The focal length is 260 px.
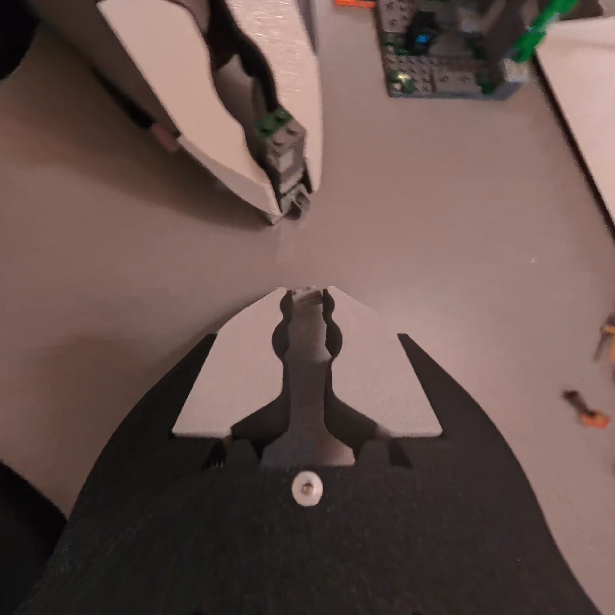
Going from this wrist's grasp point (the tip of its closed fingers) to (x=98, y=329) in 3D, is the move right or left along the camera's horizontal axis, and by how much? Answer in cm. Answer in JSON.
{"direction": "left", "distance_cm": 11.5}

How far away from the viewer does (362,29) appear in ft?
0.64

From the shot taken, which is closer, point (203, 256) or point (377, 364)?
point (377, 364)

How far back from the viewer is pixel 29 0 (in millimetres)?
83

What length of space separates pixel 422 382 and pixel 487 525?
35mm

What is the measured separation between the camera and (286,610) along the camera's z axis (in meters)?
0.04

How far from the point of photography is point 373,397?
0.234 feet

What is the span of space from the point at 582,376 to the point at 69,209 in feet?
1.09

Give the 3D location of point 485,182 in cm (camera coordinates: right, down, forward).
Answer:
(12.8, -9.0, 18.5)

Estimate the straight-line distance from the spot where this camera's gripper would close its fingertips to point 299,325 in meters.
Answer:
0.02

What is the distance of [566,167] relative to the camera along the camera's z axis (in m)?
0.20

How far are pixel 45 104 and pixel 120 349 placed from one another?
0.16 m

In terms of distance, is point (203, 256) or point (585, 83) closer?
point (203, 256)

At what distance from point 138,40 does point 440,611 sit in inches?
6.68

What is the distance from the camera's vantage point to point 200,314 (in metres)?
0.15

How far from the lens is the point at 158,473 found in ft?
0.18

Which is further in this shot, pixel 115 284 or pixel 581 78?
pixel 581 78

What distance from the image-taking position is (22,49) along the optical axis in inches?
6.34

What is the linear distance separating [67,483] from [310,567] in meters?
0.16

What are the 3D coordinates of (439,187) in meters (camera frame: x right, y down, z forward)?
(0.093, -0.084, 0.180)

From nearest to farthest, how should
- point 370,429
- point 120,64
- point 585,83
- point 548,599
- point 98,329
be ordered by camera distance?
1. point 548,599
2. point 370,429
3. point 120,64
4. point 98,329
5. point 585,83

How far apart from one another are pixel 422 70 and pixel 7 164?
27.8 centimetres

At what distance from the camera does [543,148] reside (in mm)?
195

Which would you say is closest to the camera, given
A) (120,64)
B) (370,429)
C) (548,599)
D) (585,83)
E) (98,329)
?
(548,599)

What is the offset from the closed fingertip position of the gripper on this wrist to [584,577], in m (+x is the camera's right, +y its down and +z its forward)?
(0.156, 0.161, 0.001)

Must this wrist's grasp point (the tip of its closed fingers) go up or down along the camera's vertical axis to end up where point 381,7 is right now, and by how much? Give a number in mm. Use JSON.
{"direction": "up", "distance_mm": 215}

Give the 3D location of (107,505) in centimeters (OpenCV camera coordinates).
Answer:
(-3.9, 3.9, 5.1)
